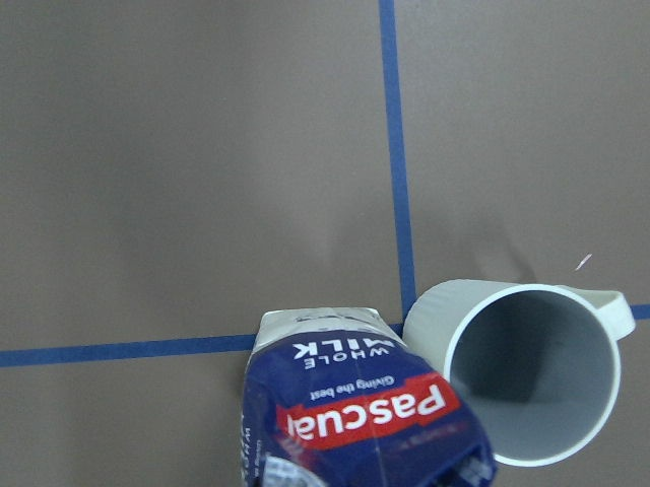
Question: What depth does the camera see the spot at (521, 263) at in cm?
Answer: 31.3 cm

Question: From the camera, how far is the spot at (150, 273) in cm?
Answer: 29.7 cm

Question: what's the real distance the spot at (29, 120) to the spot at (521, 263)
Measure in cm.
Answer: 32.8 cm

